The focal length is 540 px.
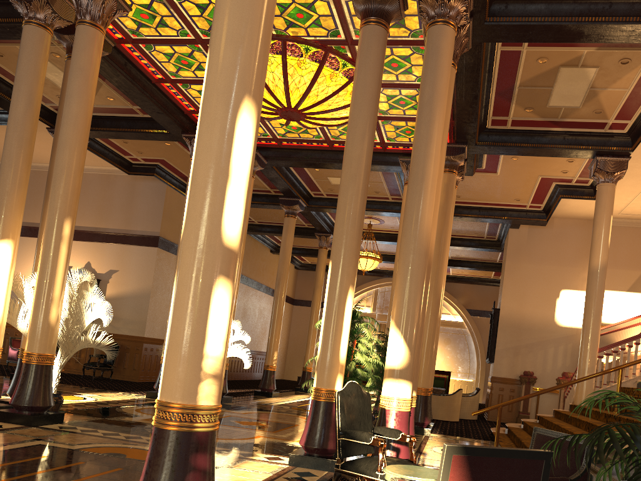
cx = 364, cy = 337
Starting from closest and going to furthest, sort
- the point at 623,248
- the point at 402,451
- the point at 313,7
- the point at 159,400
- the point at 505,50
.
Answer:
the point at 159,400 < the point at 402,451 < the point at 313,7 < the point at 505,50 < the point at 623,248

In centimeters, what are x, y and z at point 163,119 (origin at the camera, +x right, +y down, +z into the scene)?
(-427, -459, 1147)

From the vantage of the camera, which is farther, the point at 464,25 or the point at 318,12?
the point at 318,12

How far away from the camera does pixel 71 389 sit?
11878mm

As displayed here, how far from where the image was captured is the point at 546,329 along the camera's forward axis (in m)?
16.3

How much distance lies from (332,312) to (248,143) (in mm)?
3371

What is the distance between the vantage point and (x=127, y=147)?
14299 mm

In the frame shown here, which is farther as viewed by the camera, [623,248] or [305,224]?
[305,224]

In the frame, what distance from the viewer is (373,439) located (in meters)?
4.47

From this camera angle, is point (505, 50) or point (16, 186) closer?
point (16, 186)

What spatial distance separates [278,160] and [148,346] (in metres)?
6.97

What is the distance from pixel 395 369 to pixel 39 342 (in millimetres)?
4680

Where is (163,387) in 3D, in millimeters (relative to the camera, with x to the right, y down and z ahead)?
(-1108, 281, 3030)

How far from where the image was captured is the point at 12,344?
1501 centimetres

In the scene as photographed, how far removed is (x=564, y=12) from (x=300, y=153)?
286 inches

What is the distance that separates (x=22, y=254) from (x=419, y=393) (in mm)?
13681

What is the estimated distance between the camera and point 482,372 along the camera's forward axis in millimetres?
27202

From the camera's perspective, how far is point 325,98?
9374 millimetres

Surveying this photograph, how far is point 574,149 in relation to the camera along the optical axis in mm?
10700

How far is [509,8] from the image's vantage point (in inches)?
280

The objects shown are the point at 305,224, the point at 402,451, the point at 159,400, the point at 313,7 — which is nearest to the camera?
the point at 159,400

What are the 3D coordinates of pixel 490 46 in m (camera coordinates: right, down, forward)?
(1.83, -4.32, 8.08)

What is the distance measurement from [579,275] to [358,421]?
43.9ft
